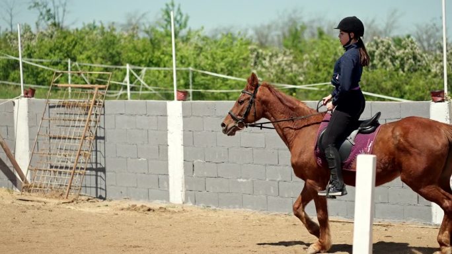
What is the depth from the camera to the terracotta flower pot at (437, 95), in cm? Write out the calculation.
Edge pixels: (431, 96), (444, 96)
Actual span across the view: about 17.7 cm
Apparent span = 444 - 431 = 13 px
Focal length: about 700 px
Distance from the camera = focal length * actual span / apparent span = 700 * 17.7 / 13 = 953.1 cm
